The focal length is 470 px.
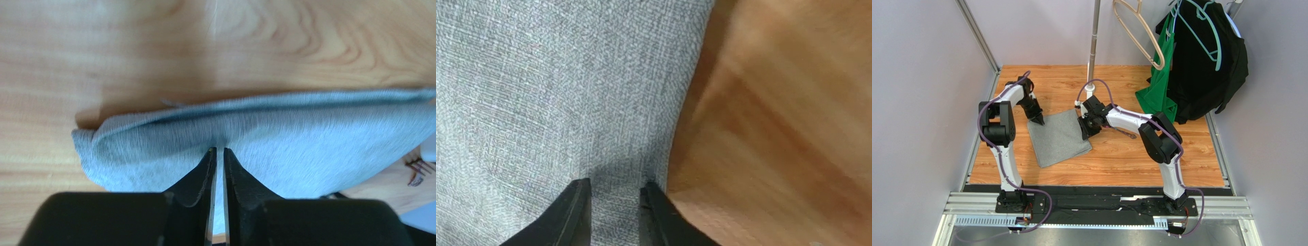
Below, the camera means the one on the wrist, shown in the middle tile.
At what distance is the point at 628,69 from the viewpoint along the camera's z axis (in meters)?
0.137

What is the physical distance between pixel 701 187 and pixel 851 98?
1.99 inches

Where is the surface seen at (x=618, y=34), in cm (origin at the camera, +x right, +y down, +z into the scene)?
(-1.0, -2.5, 13.4)

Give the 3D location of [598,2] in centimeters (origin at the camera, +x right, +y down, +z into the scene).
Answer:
(-1.6, -3.3, 13.2)

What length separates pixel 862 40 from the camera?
123mm

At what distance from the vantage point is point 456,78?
153mm

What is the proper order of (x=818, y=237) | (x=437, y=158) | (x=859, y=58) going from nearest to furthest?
(x=859, y=58)
(x=818, y=237)
(x=437, y=158)

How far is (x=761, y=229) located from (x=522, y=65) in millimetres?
90

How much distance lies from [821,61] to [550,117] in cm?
8.1

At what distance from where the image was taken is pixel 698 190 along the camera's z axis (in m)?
0.150

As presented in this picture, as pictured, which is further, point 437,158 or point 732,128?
point 437,158

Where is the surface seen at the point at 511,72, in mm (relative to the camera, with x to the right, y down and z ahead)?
(-45, -16, 147)

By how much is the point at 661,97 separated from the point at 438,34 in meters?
0.076

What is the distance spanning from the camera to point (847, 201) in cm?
13.9

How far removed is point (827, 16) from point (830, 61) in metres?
0.011

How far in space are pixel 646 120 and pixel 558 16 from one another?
0.040 m

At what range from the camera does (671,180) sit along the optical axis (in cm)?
15.2

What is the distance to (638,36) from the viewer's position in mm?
133

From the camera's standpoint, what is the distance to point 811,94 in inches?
5.15

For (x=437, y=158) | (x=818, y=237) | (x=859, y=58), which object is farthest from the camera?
(x=437, y=158)

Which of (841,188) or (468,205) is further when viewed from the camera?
(468,205)

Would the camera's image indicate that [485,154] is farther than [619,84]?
Yes

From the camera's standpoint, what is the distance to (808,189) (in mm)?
141
